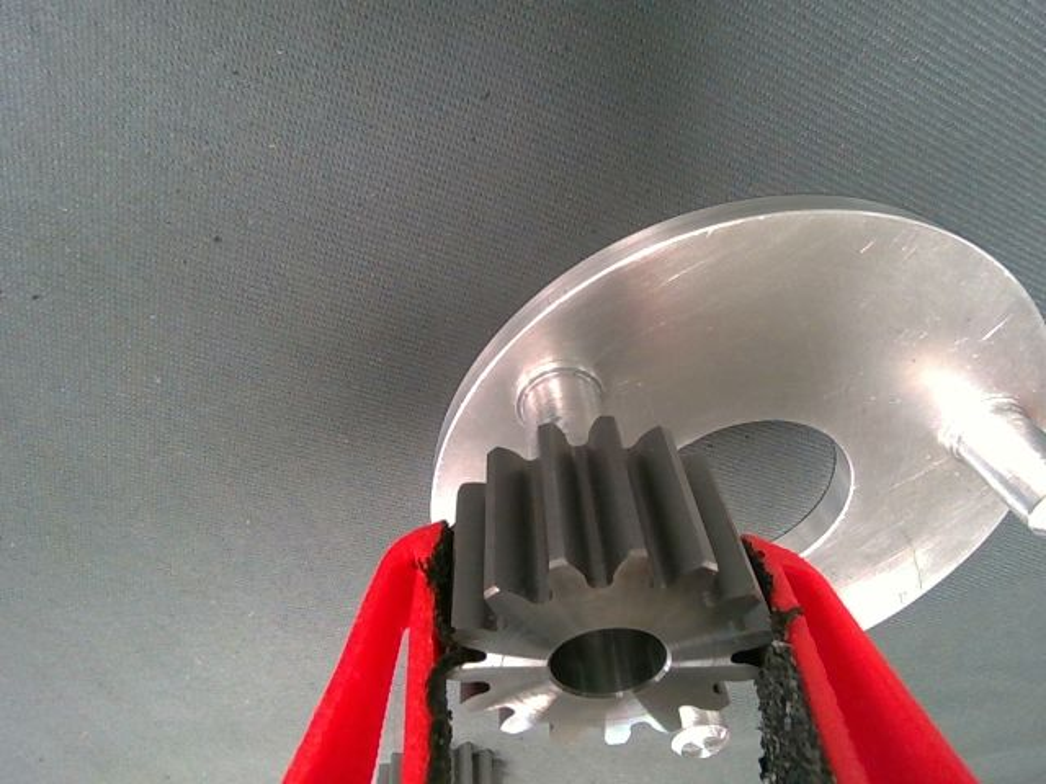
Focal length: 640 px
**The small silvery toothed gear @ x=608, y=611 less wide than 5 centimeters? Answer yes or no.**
yes

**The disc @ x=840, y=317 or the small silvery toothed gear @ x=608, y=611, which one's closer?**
the small silvery toothed gear

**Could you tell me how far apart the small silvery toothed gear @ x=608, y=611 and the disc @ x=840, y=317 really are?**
around 7.3 centimeters

